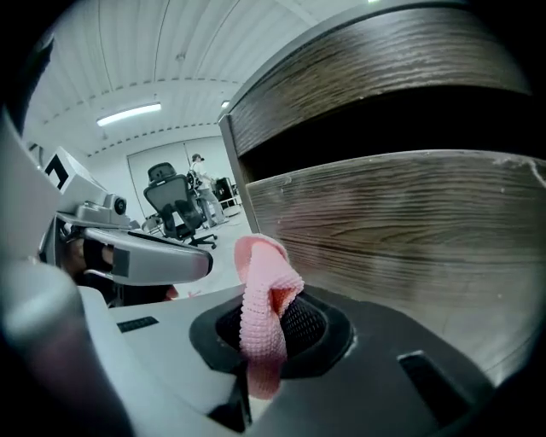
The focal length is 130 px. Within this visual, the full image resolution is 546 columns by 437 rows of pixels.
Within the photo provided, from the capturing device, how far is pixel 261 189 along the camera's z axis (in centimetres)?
12.1

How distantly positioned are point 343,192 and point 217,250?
1.700 meters

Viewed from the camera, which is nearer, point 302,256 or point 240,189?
point 302,256

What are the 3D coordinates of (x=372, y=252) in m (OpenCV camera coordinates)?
(0.065, 0.023, 0.072)

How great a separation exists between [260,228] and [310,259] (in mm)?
66

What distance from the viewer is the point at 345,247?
86 millimetres

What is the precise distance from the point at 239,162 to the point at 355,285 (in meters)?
0.161

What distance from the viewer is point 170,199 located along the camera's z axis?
1172 millimetres

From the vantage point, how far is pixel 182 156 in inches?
125.36

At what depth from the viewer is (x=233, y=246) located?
1.541m

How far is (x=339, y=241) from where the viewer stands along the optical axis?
0.087 metres

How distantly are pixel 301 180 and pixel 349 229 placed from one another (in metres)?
0.047

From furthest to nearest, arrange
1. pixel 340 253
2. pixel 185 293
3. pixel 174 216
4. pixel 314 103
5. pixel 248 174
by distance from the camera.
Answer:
pixel 174 216 > pixel 185 293 > pixel 248 174 > pixel 340 253 > pixel 314 103

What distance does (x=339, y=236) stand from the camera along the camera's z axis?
3.38 inches

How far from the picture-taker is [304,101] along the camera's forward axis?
0.210 feet

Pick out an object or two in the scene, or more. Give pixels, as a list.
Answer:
- pink cloth (263, 299)
- wooden cabinet door (401, 222)

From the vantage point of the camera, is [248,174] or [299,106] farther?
[248,174]

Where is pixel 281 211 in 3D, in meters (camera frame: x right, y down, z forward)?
(0.007, -0.006, 0.115)
